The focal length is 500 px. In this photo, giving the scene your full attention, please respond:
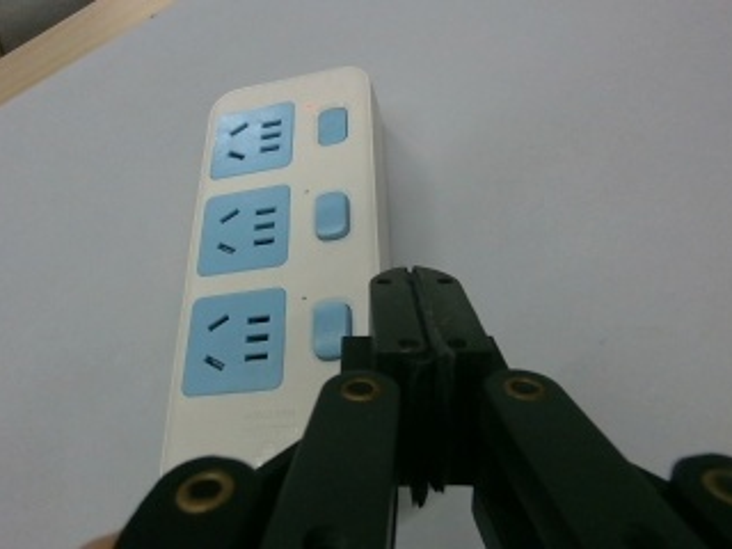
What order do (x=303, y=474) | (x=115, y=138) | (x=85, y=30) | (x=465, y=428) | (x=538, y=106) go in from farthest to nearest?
(x=85, y=30) → (x=115, y=138) → (x=538, y=106) → (x=465, y=428) → (x=303, y=474)

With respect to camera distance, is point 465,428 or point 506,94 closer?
point 465,428

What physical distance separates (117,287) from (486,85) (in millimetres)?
188

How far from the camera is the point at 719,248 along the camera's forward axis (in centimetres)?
16.9

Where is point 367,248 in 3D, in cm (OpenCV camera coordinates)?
(0.0, -0.9, 16.6)

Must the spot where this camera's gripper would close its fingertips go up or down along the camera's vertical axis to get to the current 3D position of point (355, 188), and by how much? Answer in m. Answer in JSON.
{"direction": "up", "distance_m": 0.038}

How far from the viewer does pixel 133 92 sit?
280mm

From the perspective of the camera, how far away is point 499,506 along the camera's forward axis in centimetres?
6.8

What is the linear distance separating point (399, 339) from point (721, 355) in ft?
0.423

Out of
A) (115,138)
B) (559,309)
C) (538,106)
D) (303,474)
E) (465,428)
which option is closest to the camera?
(303,474)

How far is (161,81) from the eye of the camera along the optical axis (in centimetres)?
27.9

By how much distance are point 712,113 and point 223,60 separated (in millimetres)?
237

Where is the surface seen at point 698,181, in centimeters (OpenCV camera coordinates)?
(12.3, -3.4, 18.1)

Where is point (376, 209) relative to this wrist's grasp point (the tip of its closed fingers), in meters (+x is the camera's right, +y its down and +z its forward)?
(-0.007, -0.030, 0.060)

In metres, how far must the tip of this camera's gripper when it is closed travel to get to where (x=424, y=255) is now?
0.082

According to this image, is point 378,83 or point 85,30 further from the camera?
point 85,30

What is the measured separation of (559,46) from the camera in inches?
8.81

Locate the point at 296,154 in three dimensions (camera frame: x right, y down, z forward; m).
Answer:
(-0.027, -0.046, 0.190)

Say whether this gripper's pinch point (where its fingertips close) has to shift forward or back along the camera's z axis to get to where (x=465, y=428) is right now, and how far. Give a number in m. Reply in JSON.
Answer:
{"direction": "back", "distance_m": 0.034}

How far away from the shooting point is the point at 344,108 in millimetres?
196

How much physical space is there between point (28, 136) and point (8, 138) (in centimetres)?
1.5

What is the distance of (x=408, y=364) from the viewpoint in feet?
0.263

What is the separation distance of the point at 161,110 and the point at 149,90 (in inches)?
0.84

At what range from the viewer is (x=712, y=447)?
146mm

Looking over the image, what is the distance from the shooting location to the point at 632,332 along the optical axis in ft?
0.536

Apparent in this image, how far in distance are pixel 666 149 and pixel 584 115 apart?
1.36 inches

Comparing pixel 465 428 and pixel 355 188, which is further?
pixel 355 188
